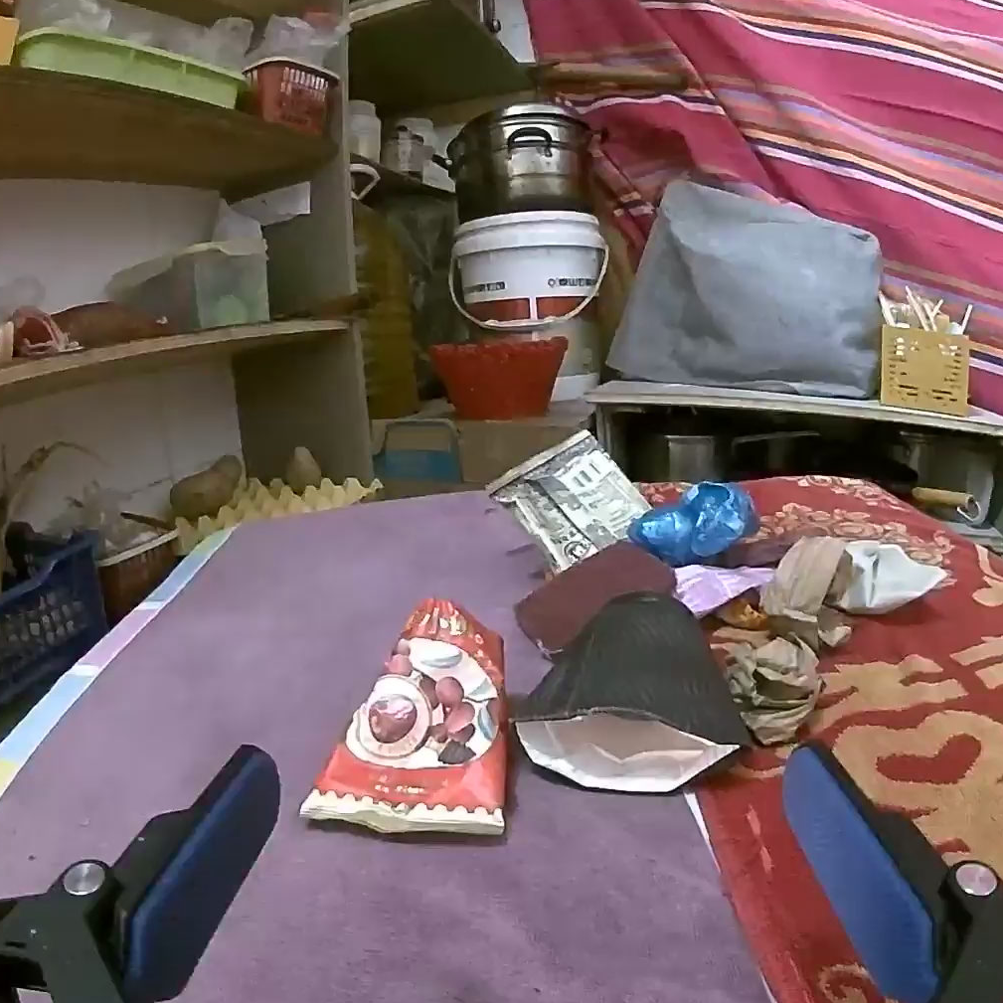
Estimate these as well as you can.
Question: Which horizontal direction does the blue plastic bag located at x=693, y=524 take toward the white bucket located at x=529, y=275 in this image, right or left?
1: right
2: left
Answer: 2: left

Question: quick one: does the black pouch move right or left to get to the red snack wrapper?
1: left
2: right
Answer: 1: left

Question: When the blue plastic bag located at x=693, y=524 is moved to the black pouch, is the motion up or down in the image?
1: up
2: down
Answer: 2: down

Question: In camera depth, does carrying the blue plastic bag located at x=693, y=524 to the red snack wrapper take it farther from the lens or closer to the lens?
1: farther
2: closer
Answer: 2: closer

Question: If the white bucket located at x=529, y=275 were slid to the printed packet, which way would it move in the image, down or up?
1: up
2: down
Answer: 2: down

Question: To place the black pouch at the purple cloth located at x=429, y=941, which direction across the image would it travel, left or right?
1: right
2: left
Answer: 2: left

